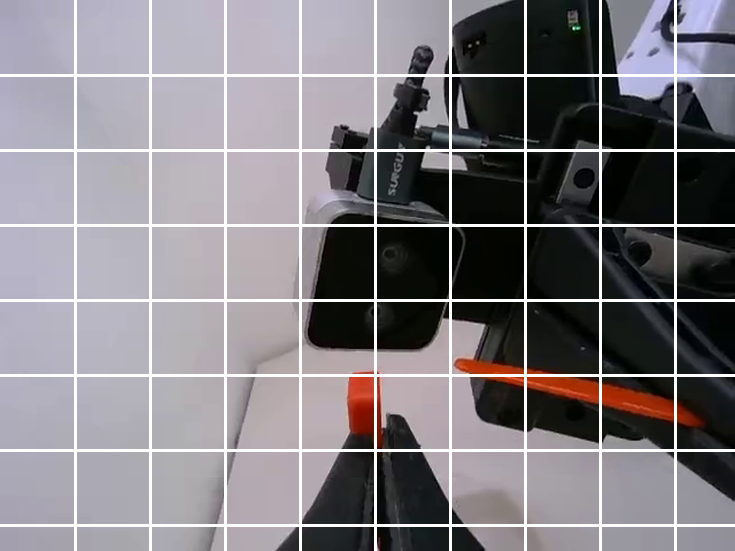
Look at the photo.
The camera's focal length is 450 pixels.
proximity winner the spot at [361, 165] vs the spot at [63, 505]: the spot at [361, 165]
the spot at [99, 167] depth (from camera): 0.76 m
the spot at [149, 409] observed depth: 0.62 m
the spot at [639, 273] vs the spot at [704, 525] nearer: the spot at [639, 273]
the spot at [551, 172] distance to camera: 0.14 m
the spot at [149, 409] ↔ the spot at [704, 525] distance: 0.65 m
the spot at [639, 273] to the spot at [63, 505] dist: 0.56 m
